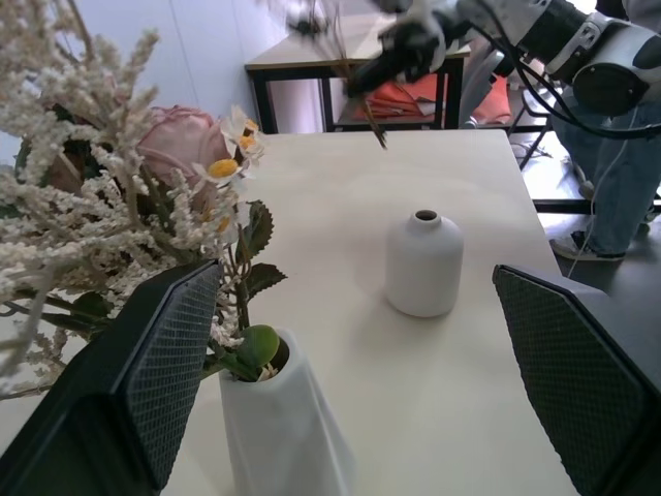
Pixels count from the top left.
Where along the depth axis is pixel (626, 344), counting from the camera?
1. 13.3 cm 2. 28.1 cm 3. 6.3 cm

3.

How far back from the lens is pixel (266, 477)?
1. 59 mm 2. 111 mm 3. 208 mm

3.

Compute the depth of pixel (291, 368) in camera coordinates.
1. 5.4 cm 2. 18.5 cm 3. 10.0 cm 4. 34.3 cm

2.

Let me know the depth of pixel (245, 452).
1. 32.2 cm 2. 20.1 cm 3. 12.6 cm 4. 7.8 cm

2.

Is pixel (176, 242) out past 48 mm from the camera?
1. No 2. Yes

2.

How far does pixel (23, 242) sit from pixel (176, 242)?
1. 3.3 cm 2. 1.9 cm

1.

